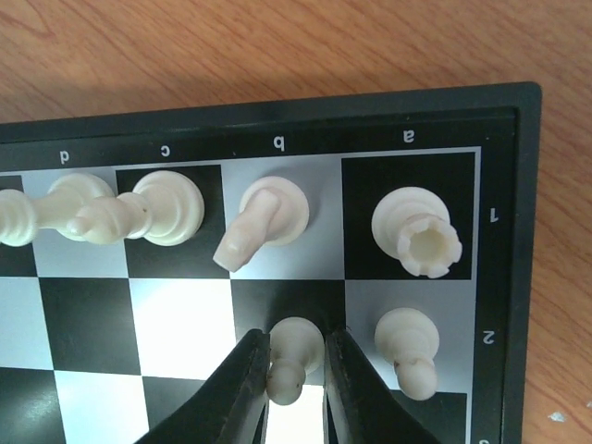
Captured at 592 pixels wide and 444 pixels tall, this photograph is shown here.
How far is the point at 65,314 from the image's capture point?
11.2cm

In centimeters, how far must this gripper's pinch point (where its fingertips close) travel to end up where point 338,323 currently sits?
1.2

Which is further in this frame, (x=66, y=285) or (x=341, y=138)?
(x=66, y=285)

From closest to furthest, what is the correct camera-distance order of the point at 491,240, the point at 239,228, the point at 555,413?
the point at 239,228 → the point at 491,240 → the point at 555,413

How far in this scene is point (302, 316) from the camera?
99 mm

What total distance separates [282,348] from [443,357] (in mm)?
42

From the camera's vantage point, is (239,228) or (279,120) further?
(279,120)

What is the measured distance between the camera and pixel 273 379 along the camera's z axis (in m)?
0.080

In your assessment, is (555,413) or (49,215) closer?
(49,215)

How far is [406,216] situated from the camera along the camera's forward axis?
0.079m

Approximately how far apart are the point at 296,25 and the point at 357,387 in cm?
9.4

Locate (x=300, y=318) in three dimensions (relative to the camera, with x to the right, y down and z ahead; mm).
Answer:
(1, 27, 99)

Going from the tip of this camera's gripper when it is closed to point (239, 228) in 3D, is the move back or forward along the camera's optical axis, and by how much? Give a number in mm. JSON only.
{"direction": "back", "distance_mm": 28}

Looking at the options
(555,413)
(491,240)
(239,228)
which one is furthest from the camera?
(555,413)

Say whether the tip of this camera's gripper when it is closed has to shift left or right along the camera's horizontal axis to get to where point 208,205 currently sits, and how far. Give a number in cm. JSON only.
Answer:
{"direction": "left", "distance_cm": 2.5}

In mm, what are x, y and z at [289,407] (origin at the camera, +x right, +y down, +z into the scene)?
(-2, 54, 104)

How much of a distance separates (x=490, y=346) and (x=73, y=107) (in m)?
0.145

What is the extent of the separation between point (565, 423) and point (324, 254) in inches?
3.60

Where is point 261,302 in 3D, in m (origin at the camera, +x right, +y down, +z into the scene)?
(-0.010, 0.023, 0.100)

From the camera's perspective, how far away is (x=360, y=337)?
9.7 centimetres

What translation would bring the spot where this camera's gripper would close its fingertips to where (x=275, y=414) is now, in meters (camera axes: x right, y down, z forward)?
(-0.007, 0.023, 0.010)

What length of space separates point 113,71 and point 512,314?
135 mm

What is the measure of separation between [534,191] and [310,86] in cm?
6.4

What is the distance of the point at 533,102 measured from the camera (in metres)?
0.082

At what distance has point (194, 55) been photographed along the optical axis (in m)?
0.109

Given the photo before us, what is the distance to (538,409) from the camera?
0.109 metres

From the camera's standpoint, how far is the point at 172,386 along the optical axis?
0.360ft
